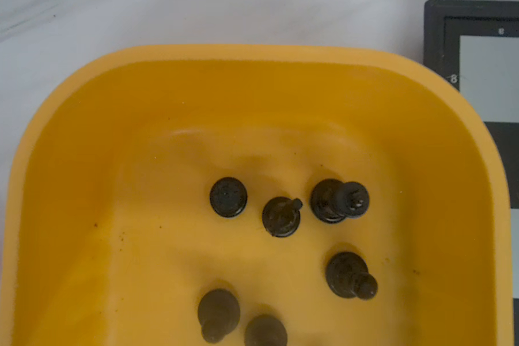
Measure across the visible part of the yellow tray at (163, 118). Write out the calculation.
True span ≈ 16.3 cm
Edge pixels: (2, 283), (511, 283)
Span in the image = 511 − 2 = 509 px
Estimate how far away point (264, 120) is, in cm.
18.3
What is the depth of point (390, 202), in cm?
18.3
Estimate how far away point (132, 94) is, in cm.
15.0
